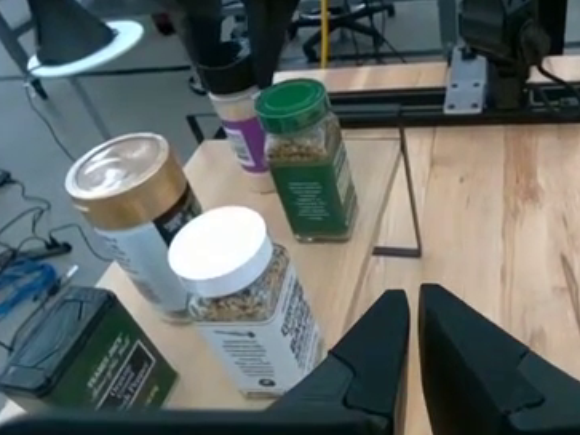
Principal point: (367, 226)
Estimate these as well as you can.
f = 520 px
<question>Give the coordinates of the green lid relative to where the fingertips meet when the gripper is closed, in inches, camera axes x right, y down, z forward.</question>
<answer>(-2.1, -3.5, 7.7)</answer>
